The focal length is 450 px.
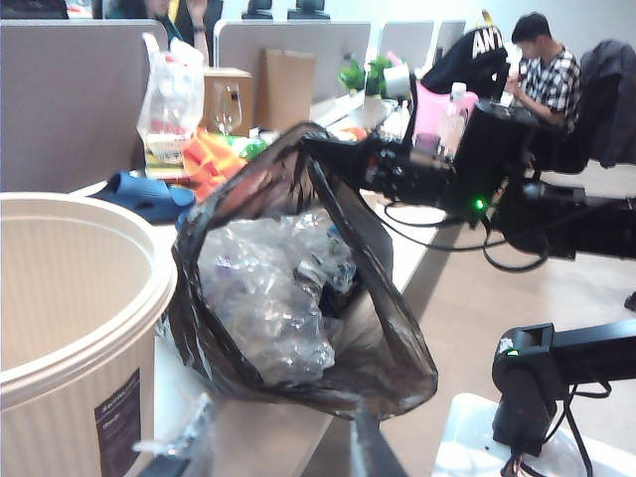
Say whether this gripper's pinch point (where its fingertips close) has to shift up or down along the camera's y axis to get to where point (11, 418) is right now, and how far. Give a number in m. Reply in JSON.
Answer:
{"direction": "down", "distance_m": 0.061}

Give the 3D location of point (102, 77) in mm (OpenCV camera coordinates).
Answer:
(-452, -330, 918)

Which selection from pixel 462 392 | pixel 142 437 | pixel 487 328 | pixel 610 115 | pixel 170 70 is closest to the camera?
pixel 142 437

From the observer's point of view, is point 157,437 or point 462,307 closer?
point 157,437

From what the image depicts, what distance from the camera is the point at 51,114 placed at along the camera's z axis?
847mm

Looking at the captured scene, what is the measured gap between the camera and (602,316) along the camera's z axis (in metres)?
2.235

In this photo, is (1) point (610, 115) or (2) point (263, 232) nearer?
(2) point (263, 232)

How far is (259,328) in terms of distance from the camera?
0.417 meters

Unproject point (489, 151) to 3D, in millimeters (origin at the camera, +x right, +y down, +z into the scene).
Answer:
(152, -83, 422)

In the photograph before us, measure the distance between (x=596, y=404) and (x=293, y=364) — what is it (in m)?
1.721

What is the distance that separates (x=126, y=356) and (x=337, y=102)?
5.977 ft

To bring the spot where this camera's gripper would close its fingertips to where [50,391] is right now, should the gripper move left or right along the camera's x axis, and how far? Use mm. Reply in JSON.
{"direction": "left", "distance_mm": 142}

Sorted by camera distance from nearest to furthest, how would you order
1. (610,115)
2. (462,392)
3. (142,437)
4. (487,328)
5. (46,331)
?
(142,437)
(46,331)
(462,392)
(487,328)
(610,115)

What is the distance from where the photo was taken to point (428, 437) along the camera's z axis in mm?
1521

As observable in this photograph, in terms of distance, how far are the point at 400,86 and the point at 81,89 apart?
725mm

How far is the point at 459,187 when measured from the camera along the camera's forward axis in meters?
0.449

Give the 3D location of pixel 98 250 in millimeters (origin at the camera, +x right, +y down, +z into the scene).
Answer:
(-210, 10, 418)

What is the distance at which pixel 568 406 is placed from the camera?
49.9 centimetres

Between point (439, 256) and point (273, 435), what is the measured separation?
2237 millimetres

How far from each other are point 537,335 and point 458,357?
1458 mm

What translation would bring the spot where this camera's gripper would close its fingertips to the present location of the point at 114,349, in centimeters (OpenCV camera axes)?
(-11.9, 2.8, 17.9)

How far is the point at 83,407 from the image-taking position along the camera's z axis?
29.1 centimetres

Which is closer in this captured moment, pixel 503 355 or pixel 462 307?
pixel 503 355

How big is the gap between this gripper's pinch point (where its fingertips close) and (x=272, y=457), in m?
0.453

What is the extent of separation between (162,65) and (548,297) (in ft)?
6.993

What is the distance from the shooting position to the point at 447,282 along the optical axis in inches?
94.40

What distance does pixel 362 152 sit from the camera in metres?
0.457
